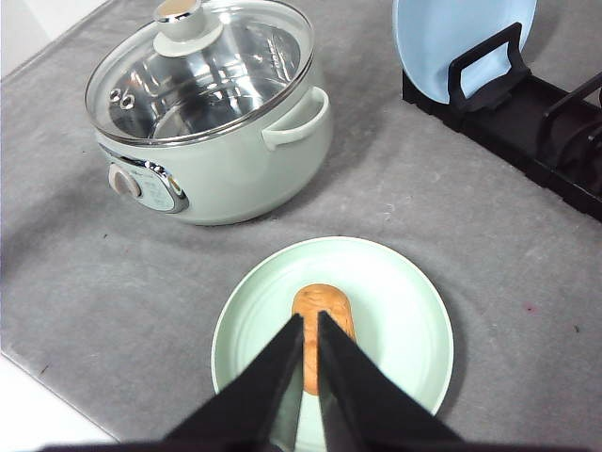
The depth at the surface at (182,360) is 39.3 cm.
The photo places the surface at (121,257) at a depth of 47.9 cm.
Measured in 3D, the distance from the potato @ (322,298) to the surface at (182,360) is 15.2 cm.
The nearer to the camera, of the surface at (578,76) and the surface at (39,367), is the surface at (39,367).
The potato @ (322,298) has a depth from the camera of 34.3 cm.
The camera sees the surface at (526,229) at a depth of 40.8 cm.
